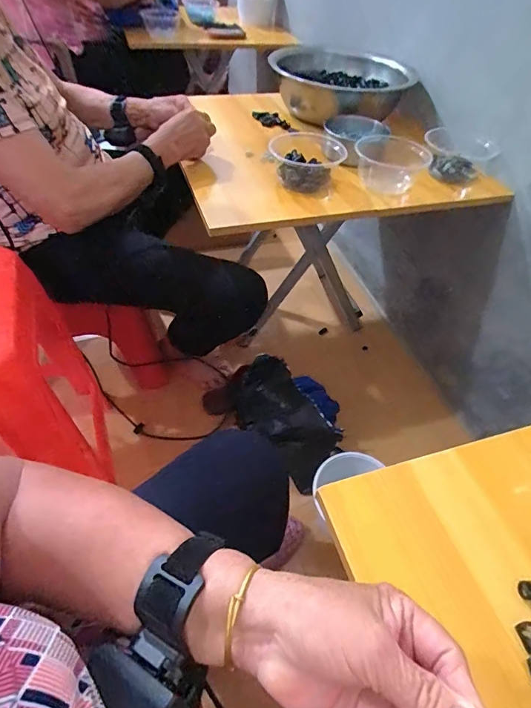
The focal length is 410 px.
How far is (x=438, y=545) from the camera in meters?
0.358

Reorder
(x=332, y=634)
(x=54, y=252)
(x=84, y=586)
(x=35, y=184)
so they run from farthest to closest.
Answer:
(x=54, y=252) → (x=35, y=184) → (x=84, y=586) → (x=332, y=634)

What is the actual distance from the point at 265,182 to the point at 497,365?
0.654 metres

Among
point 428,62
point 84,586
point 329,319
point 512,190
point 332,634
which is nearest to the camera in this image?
point 332,634

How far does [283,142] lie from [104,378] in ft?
2.166

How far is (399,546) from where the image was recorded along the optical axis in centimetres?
35.6

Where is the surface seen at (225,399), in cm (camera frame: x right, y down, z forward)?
(-10.0, 11.3, 102.6)

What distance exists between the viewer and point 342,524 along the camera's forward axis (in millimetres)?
363

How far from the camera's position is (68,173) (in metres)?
0.606

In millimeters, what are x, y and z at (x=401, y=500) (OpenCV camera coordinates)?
(125, 134, 381)

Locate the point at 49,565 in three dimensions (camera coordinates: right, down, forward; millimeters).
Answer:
(-127, 124, 244)

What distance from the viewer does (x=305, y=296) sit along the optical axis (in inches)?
51.73

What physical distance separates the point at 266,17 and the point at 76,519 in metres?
2.366

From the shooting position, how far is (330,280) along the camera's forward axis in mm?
1341

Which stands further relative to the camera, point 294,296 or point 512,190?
point 294,296

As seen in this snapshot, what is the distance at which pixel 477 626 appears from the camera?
1.033ft

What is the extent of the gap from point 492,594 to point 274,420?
61.0 centimetres

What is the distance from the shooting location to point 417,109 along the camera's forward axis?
3.671ft

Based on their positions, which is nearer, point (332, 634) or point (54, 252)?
point (332, 634)

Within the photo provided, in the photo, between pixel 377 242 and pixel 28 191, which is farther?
pixel 377 242

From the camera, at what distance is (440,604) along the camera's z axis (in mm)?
327

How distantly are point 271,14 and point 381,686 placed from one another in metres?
2.458

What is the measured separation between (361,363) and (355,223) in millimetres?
564
